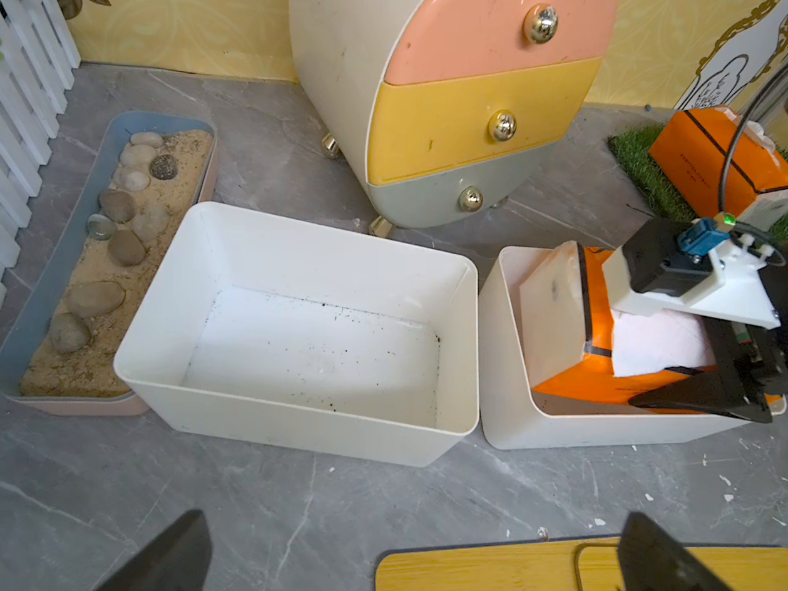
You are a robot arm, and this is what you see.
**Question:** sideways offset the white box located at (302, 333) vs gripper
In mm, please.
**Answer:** About 92 millimetres left, I think.

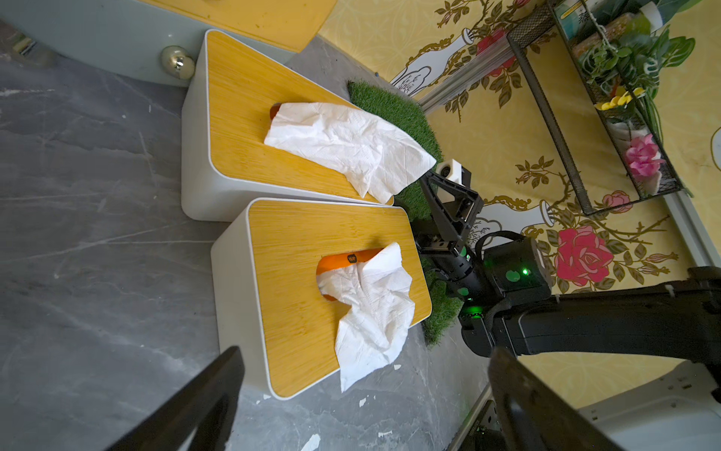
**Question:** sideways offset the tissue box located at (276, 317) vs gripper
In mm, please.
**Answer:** About 58 millimetres left, I think.

